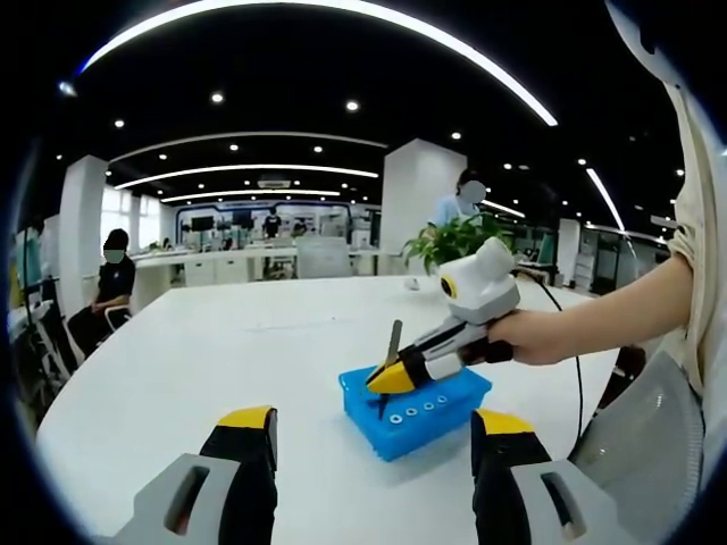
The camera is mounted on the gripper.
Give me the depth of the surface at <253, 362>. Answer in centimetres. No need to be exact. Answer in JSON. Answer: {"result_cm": 38}
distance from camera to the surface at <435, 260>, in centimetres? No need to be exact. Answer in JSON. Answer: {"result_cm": 78}
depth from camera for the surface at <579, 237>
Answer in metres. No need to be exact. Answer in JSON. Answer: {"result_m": 3.87}
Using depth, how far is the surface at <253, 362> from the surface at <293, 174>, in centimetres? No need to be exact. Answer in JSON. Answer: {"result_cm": 531}
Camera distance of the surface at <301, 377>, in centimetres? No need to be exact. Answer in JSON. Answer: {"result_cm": 36}
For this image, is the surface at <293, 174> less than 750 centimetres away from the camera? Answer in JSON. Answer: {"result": true}
